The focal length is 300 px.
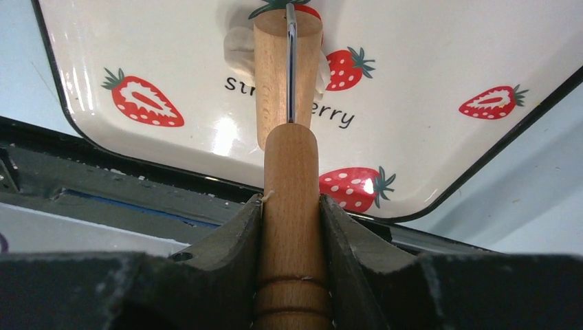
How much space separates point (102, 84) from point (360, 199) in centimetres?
25.9

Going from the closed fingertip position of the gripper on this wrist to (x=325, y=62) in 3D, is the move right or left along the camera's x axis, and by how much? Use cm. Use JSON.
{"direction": "right", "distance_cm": 2.2}

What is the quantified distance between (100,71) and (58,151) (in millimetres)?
133

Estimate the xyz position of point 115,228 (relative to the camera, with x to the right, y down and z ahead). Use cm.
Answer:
(-24.2, 8.4, 39.8)

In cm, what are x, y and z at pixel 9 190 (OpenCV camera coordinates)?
(-33.6, 2.9, 34.6)

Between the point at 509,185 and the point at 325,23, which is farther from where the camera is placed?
the point at 509,185

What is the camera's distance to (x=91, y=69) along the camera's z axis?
0.729ft

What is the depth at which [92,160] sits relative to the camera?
0.308m

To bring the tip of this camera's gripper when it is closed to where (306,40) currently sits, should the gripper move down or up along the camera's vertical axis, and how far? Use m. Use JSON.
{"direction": "up", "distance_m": 0.088}

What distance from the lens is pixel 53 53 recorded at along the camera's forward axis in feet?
0.691

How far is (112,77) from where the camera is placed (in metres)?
0.227

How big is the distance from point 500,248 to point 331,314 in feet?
1.308

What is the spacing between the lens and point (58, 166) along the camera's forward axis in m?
0.311

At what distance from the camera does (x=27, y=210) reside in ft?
1.243

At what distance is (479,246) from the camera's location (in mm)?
390

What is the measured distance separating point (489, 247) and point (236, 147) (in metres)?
0.357

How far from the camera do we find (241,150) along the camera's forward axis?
0.278m

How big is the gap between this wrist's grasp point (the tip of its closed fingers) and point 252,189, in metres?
0.180

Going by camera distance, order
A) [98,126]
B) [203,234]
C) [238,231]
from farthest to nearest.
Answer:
[203,234] → [98,126] → [238,231]

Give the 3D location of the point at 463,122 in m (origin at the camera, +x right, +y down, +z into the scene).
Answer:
(0.139, -0.036, 0.241)

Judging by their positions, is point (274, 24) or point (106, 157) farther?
point (106, 157)

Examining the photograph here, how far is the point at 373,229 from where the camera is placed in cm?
35.0

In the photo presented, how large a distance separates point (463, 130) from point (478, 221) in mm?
157

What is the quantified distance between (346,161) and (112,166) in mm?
245

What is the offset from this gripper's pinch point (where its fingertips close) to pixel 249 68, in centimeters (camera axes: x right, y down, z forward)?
(-2.9, -8.3, 5.0)

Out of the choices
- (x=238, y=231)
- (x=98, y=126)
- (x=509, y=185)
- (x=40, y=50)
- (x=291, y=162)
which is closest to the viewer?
(x=238, y=231)

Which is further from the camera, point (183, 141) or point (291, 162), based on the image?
point (183, 141)
